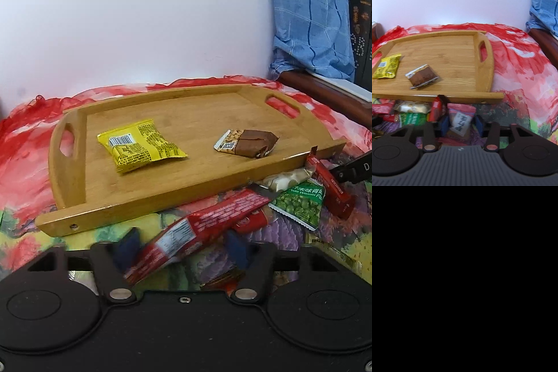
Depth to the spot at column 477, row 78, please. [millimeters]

201 mm.

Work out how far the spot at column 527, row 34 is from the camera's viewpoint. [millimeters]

413 mm.

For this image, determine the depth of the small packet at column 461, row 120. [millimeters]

129 mm.

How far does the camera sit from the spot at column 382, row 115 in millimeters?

165 mm.

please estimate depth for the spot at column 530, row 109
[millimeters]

180 mm.

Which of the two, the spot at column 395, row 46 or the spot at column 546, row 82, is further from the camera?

The spot at column 395, row 46.

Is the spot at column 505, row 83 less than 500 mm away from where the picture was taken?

Yes.

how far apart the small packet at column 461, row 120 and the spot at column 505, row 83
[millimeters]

130 mm.

